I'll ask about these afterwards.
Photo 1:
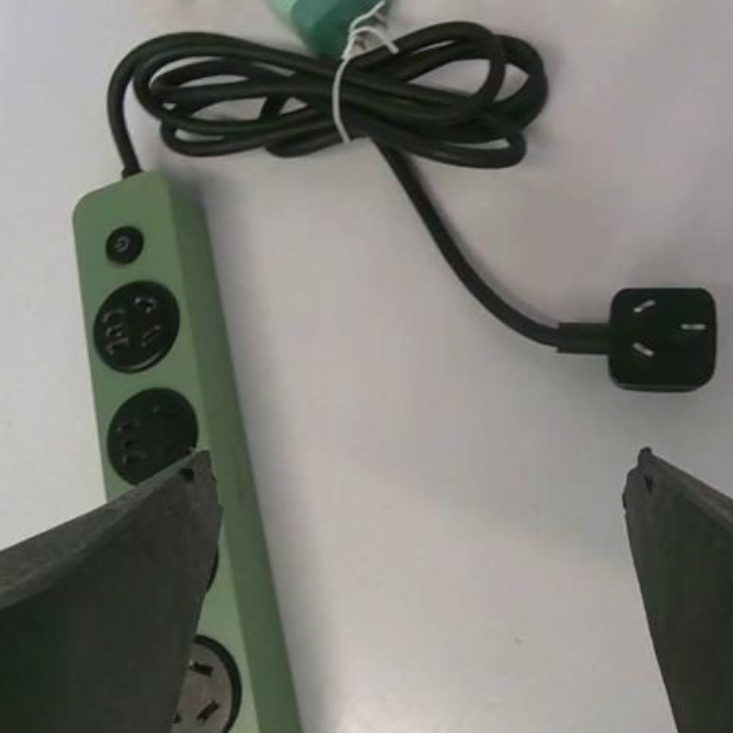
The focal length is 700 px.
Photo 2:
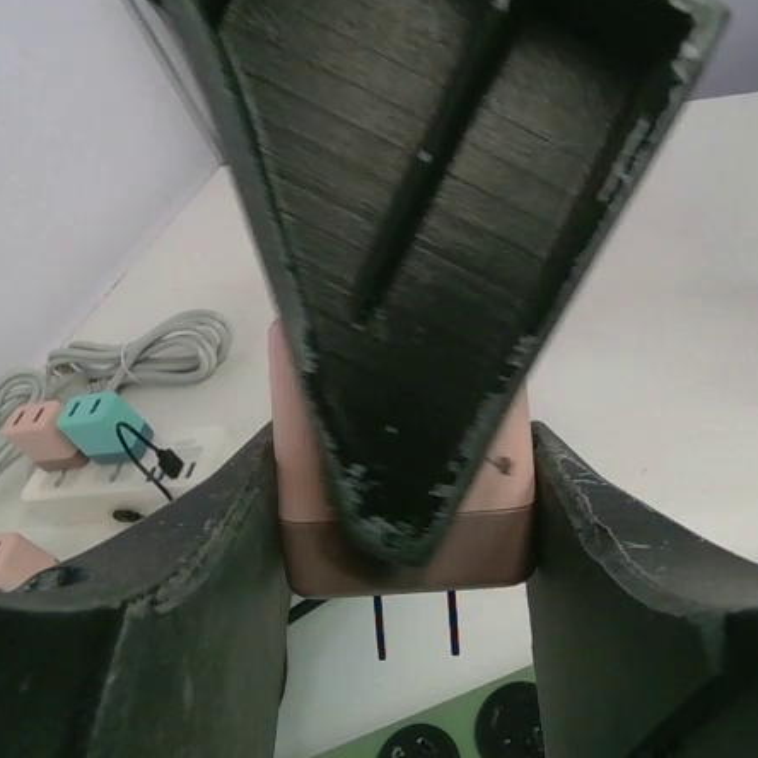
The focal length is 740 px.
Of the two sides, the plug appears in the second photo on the left.
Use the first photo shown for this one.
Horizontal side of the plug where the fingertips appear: left
